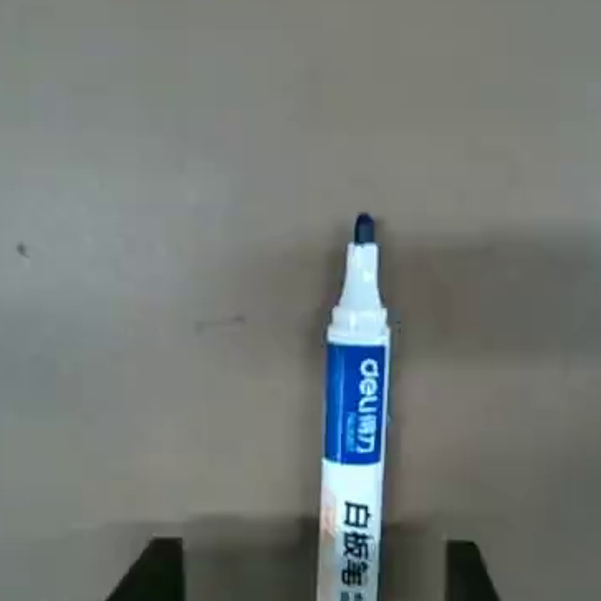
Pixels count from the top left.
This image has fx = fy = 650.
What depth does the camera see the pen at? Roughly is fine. Looks like 148 mm.
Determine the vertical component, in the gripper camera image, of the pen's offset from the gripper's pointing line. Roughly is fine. I'd say 19 mm up.
